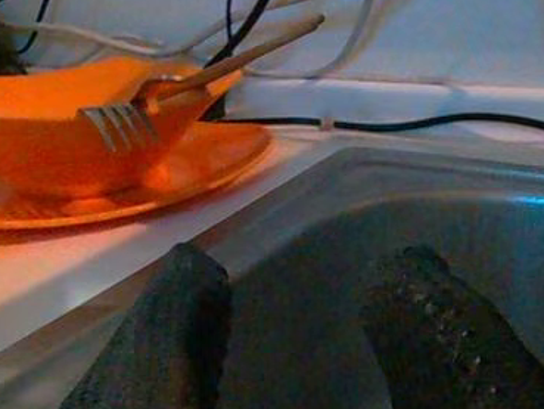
Which one is less deep in the scene, the surface at (192, 28) or the surface at (146, 356)?
A. the surface at (192, 28) B. the surface at (146, 356)
Answer: B
